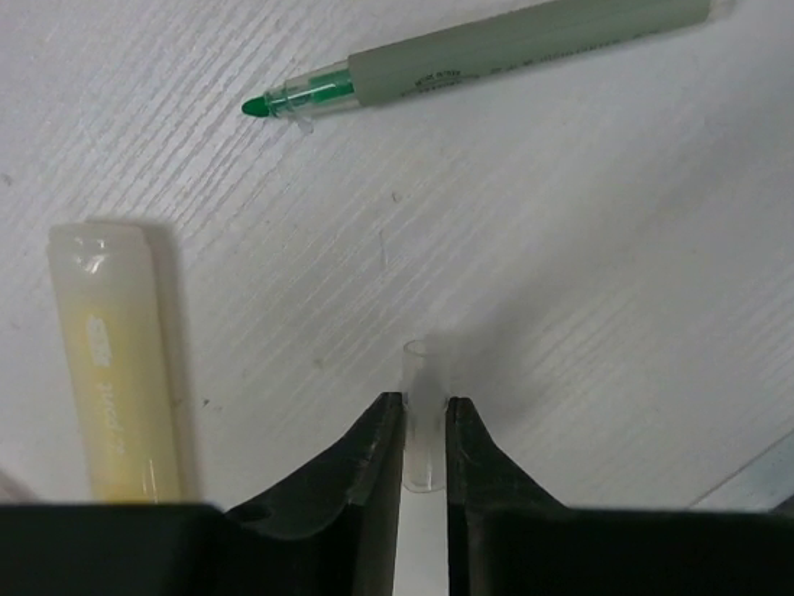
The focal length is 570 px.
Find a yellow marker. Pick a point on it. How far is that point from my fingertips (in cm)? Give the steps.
Where the fingertips would meet: at (422, 407), depth ≈ 14.9 cm
Yellow marker: at (100, 261), depth ≈ 13.3 cm
Ahead = object depth - fingertip depth = 13.3 - 14.9 = -1.6 cm
Right of the fingertips ≈ -7.6 cm
Down from the fingertips ≈ -3.6 cm
Straight-line distance = √(ahead² + right² + down²) = √((-1.6)² + (-7.6)² + (-3.6)²) = 8.6 cm
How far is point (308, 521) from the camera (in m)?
0.069
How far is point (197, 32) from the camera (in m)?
0.124
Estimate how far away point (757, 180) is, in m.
0.132
